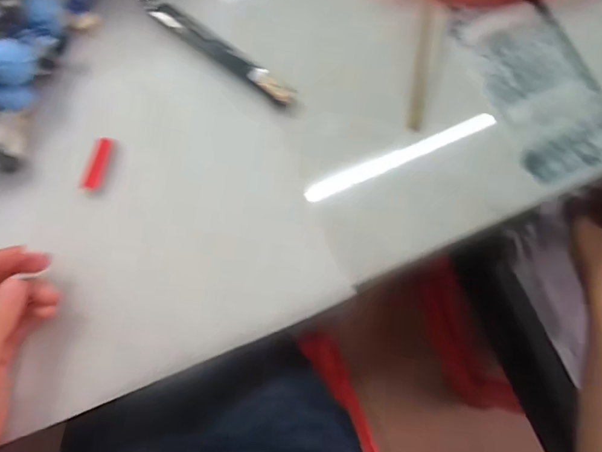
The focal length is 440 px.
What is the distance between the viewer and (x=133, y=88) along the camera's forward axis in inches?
12.19

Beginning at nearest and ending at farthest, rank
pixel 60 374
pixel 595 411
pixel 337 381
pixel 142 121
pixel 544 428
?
pixel 60 374
pixel 142 121
pixel 595 411
pixel 544 428
pixel 337 381

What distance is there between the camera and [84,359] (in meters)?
0.28

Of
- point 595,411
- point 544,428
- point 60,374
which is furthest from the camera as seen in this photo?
point 544,428

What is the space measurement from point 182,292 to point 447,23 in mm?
271

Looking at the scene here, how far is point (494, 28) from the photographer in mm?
323

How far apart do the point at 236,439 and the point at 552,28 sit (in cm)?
44.8

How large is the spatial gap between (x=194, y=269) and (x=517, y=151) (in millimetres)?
237

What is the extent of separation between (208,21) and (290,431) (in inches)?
15.02

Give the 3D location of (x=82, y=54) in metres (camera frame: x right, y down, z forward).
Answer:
(-0.162, -0.127, 0.311)

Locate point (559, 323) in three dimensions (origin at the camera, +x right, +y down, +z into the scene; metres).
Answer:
(0.283, 0.106, 0.493)

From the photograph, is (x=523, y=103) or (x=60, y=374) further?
(x=523, y=103)

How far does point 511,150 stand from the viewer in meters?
0.31

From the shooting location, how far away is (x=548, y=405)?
453 millimetres

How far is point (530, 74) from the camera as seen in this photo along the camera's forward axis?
31.5 cm

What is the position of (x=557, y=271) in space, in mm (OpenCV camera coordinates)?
(287, 50, 500)

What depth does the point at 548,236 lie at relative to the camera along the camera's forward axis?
0.51 meters

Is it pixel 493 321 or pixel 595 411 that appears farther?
pixel 493 321

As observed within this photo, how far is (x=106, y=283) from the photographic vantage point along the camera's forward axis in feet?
0.95

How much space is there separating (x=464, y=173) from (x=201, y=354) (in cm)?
21.1

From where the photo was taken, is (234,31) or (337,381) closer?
(234,31)

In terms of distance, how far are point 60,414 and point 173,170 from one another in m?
0.17

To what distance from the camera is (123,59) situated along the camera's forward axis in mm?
313
